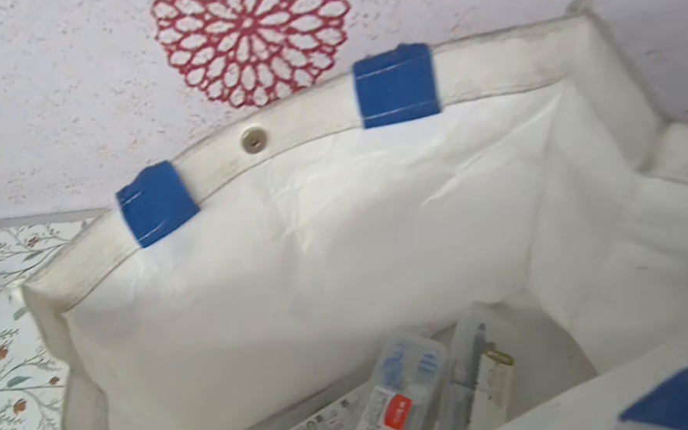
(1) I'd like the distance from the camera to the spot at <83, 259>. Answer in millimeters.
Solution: 250 millimeters
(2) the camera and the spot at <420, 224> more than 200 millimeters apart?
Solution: yes
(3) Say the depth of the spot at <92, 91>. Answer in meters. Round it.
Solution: 0.51 meters
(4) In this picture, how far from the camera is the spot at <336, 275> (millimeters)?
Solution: 380 millimeters
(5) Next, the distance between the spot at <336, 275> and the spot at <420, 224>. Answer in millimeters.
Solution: 64 millimeters
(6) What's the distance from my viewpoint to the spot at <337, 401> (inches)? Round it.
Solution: 16 inches
